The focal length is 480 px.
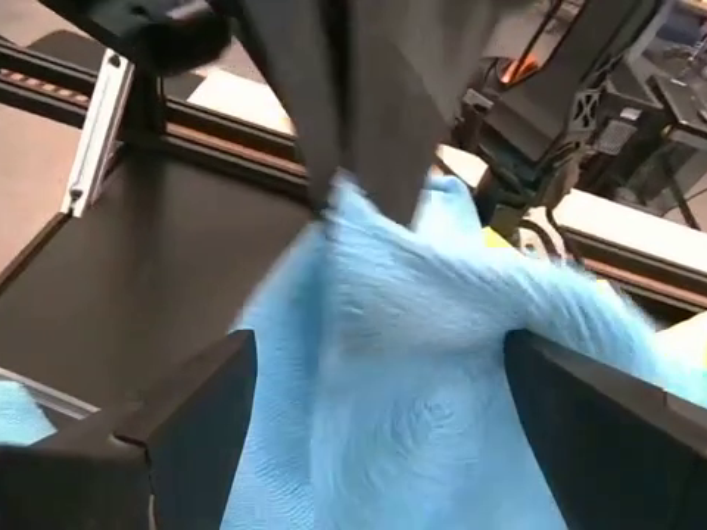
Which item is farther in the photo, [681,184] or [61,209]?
[681,184]

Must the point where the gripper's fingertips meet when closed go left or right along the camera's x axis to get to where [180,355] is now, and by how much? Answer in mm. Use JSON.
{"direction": "left", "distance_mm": 130}

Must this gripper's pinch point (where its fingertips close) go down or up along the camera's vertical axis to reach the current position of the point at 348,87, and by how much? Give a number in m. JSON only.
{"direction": "up", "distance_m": 0.056}

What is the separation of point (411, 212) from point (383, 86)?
0.028 metres

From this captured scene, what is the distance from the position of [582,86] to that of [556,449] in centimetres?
37.2

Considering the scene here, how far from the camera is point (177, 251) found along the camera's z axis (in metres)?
0.394

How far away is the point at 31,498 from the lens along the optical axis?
0.038m

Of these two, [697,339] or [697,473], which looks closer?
[697,473]

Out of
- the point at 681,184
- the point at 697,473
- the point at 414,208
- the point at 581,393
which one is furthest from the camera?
the point at 681,184

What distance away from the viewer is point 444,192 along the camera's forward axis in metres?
0.461

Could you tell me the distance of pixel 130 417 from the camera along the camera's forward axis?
64 millimetres

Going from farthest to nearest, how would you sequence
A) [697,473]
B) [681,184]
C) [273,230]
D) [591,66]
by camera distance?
[681,184] > [273,230] > [591,66] > [697,473]

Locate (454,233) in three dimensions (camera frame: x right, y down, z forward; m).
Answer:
(0.088, -0.028, 0.421)

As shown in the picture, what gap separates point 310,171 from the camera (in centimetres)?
10.1

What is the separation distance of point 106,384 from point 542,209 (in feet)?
1.454

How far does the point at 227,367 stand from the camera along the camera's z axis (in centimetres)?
8.5

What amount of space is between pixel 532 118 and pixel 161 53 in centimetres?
33.3

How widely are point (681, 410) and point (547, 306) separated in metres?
0.032

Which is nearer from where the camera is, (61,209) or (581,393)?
(581,393)

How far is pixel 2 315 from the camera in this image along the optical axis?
12.57 inches

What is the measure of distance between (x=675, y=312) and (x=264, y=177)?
0.449 meters

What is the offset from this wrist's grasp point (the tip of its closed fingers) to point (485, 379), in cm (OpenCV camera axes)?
(2.3, 0.7, 0.3)

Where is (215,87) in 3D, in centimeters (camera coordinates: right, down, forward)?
(-16.0, -20.5, 55.0)

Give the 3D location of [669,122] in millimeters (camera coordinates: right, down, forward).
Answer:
(1198, -540, 1837)

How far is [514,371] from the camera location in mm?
103

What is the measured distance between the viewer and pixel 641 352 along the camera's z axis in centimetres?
9.8

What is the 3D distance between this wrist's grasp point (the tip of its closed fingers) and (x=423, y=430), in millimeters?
24
